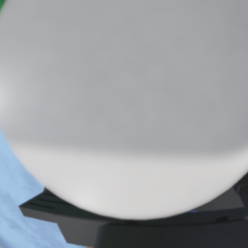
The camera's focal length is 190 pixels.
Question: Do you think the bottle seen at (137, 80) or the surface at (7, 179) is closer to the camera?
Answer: the bottle seen at (137, 80)

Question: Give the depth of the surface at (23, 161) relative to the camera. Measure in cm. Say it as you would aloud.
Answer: two centimetres

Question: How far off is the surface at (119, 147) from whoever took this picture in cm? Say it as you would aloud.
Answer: two centimetres

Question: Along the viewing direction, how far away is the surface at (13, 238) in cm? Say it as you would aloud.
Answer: twenty-seven centimetres

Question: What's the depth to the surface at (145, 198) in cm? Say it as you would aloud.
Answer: two centimetres

